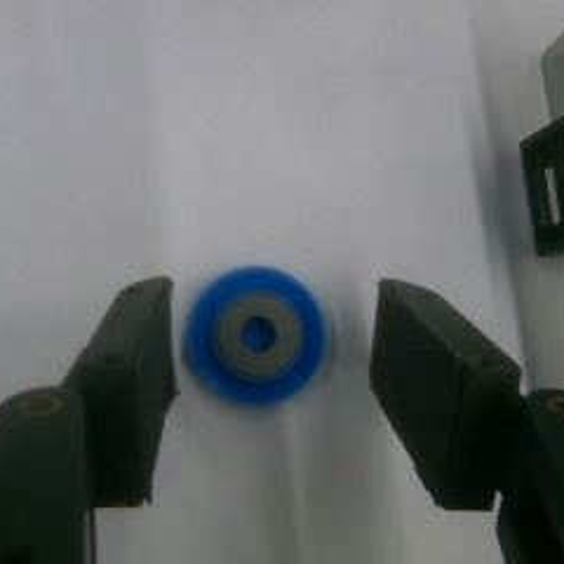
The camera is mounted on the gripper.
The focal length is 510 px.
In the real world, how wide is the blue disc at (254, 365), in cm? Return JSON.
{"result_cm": 2.9}
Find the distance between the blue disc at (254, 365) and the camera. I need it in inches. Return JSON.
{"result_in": 4.2}
